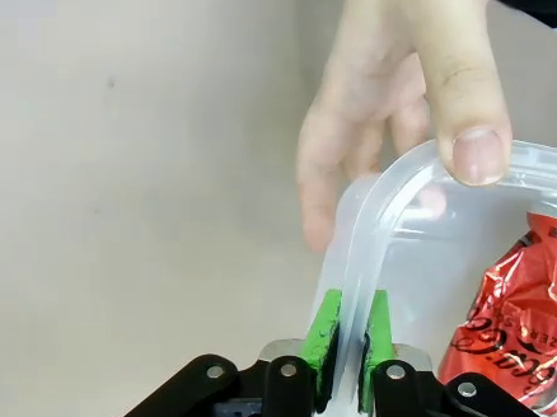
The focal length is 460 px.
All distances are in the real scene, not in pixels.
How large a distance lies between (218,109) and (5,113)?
166 millimetres

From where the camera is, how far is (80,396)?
0.340 m

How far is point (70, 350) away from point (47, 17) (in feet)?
0.847

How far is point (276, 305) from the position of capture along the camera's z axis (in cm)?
36.2

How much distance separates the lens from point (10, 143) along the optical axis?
12.07 inches

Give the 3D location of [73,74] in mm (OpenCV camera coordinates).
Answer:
(-154, -98, 310)

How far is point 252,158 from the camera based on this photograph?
1.125 ft

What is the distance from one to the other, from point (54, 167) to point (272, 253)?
0.180 metres

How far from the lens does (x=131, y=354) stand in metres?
0.344

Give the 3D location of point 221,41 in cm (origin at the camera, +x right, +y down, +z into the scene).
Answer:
(-4.4, -12.4, 32.7)

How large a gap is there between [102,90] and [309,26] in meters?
0.164

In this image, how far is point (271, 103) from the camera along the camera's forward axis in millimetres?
340

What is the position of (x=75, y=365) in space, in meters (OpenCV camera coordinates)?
(-0.167, 0.126, 0.337)

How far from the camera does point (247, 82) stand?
0.335 metres

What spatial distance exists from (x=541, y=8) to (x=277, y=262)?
349 millimetres

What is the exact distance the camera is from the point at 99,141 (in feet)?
1.051

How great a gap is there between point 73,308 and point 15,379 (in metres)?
0.091

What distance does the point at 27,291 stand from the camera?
323 millimetres
